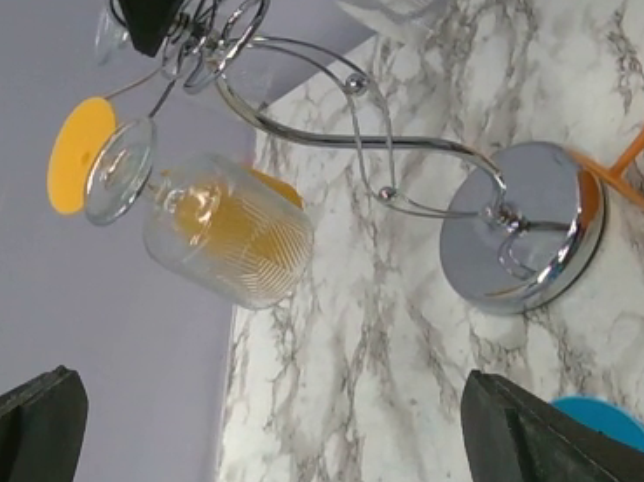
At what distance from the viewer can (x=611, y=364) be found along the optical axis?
0.48 metres

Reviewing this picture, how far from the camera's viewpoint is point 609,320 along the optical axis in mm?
495

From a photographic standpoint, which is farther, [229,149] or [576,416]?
[229,149]

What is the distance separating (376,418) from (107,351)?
312mm

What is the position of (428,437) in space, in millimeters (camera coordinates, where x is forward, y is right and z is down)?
(572, 90, 167)

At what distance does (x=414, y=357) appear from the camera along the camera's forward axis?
0.62m

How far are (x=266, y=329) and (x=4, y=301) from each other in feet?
0.94

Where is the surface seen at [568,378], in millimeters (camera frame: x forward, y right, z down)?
(501, 181, 101)

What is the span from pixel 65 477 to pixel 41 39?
2.509 ft

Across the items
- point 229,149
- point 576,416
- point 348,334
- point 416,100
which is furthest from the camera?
point 229,149

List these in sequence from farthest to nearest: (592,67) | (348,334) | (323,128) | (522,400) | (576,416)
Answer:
(323,128) > (348,334) > (592,67) > (576,416) > (522,400)

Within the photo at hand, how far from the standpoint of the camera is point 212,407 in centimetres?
81.0

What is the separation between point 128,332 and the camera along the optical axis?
76.2 centimetres

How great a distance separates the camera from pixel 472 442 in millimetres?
144

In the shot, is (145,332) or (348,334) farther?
(145,332)

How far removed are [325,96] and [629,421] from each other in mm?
651

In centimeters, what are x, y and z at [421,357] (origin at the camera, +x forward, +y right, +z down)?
(61.0, 8.9, 10.5)

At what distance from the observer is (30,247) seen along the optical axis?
0.71m

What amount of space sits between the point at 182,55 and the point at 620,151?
345 millimetres

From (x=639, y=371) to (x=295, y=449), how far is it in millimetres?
352

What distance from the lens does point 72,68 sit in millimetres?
812

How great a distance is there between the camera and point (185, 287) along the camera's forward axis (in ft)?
2.74
